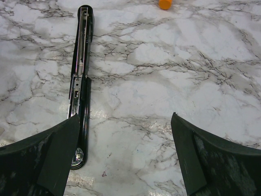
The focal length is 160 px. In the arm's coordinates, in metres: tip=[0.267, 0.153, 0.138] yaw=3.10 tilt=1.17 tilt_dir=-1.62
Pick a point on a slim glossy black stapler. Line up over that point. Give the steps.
Slim glossy black stapler: at (81, 96)
Where the gripper would land: (127, 132)
Error right in the image ≈ -0.074 m
Error up in the image ≈ 0.054 m
Image right, in the arm's axes = (cos(yaw), sin(yaw)) = (cos(3.10), sin(3.10)) = (-0.999, 0.042)
Image up, in the arm's axes = (-sin(yaw), cos(yaw)) = (-0.042, -0.999)
Move = error right × image right + error up × image up = -0.074 × (-0.999, 0.042) + 0.054 × (-0.042, -0.999) = (0.072, -0.057) m
New position = tip + move = (0.267, 0.153) + (0.072, -0.057) = (0.339, 0.096) m
Length of the move = √(0.072² + (-0.057)²) = 0.092 m
Lined up to begin with (within 0.02 m)? 0.092 ≥ 0.02, so no
